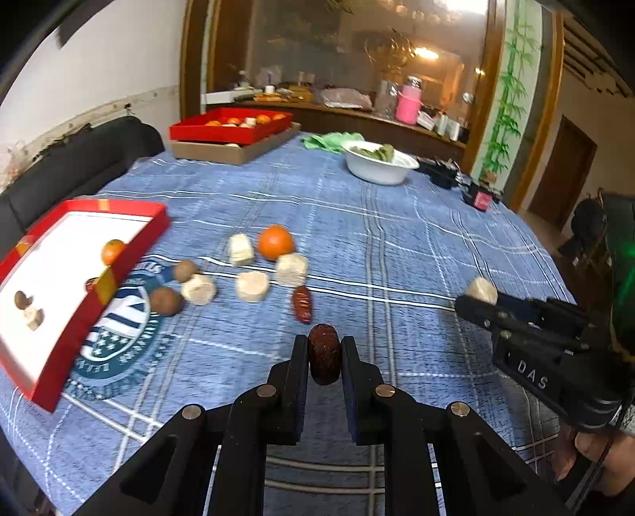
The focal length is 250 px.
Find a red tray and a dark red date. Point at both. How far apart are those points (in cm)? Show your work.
Red tray: pixel (131, 242), depth ~ 19.1 cm
Dark red date: pixel (324, 353), depth ~ 11.2 cm
Offset across the image ~ 20.6 cm
Depth offset = 19.1 - 11.2 = 7.9 cm
Distance = sqrt(offset across the image**2 + depth offset**2) = sqrt(20.6**2 + 7.9**2) = 22.1 cm
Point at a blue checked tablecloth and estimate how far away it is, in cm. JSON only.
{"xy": [397, 246], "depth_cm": 27.4}
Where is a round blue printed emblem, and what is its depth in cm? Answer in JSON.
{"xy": [119, 337], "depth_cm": 14.7}
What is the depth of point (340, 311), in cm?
19.9
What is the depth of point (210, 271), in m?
0.212
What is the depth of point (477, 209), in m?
0.416
